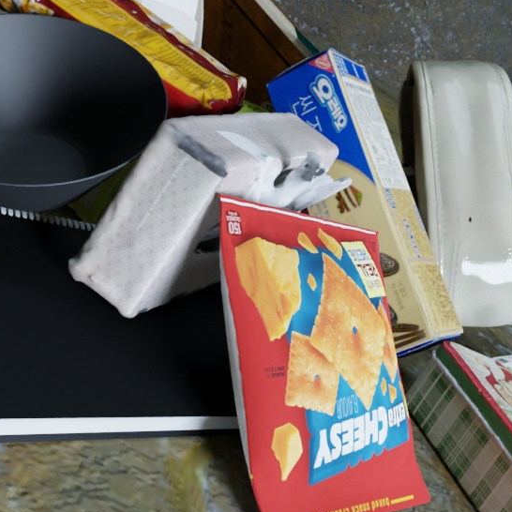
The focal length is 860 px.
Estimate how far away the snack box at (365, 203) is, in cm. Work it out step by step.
Opposite edges: (305, 59), (414, 351)
True span ~ 21.0 cm
Apparent span = sqrt((414 - 305)**2 + (351 - 59)**2) = 312 px
Depth = focal length * true span / apparent span = 860 * 21.0 / 312 = 57.9 cm
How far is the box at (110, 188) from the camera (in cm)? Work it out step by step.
Opposite edges: (76, 216), (253, 102)
True span ~ 14.7 cm
Apparent span = sqrt((253 - 76)**2 + (216 - 102)**2) = 211 px
Depth = focal length * true span / apparent span = 860 * 14.7 / 211 = 59.9 cm
